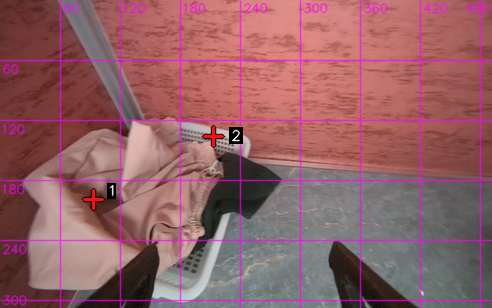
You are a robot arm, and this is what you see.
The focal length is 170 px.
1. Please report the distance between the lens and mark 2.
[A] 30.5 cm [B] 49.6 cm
B
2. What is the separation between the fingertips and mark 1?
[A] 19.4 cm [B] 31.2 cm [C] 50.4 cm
B
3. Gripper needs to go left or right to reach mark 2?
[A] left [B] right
A
